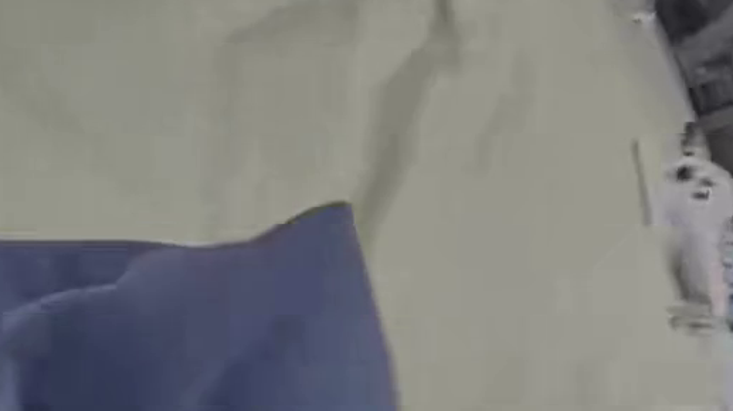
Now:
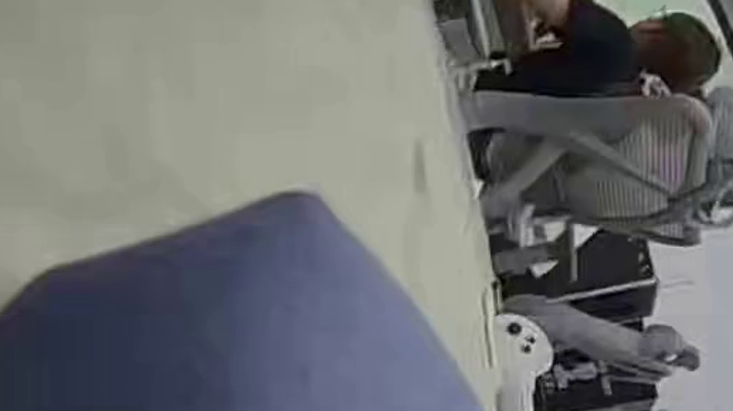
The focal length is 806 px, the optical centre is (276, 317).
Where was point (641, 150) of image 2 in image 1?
out of view
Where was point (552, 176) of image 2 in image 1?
out of view
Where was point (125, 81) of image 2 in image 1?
out of view
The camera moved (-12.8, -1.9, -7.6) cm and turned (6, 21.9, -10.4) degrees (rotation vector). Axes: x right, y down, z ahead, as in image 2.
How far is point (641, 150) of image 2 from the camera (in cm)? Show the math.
Same point in image 1: out of view, so can't triangulate
Depth by eye ≈ 141.5 cm
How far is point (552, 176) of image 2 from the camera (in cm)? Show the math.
Same point in image 1: out of view, so can't triangulate
Depth by eye ≈ 158.2 cm
